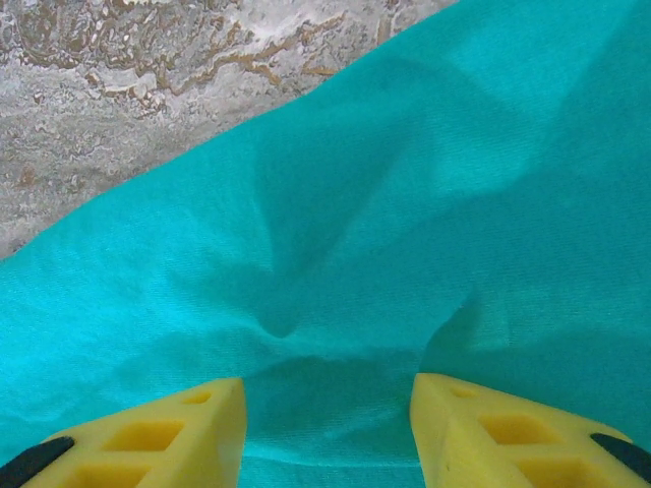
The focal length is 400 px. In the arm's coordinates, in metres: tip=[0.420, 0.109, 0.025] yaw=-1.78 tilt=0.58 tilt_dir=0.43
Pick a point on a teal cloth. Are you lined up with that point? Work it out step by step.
Teal cloth: at (439, 212)
Going straight down, the gripper lands at: (341, 384)
Gap right in the picture ≈ 0.025 m
Gap up in the picture ≈ 0.042 m
Picture right, in the arm's axes = (cos(yaw), sin(yaw)) = (cos(-1.78), sin(-1.78)) = (-0.208, -0.978)
Picture up, in the arm's axes = (-sin(yaw), cos(yaw)) = (0.978, -0.208)
Move = gap right × picture right + gap up × picture up = 0.025 × (-0.208, -0.978) + 0.042 × (0.978, -0.208) = (0.036, -0.033) m
Target = tip + move = (0.420, 0.109) + (0.036, -0.033) = (0.456, 0.076) m
Distance to move = √(0.036² + (-0.033)²) = 0.049 m
Lined up (within 0.02 m)? 0.049 ≥ 0.02, so no
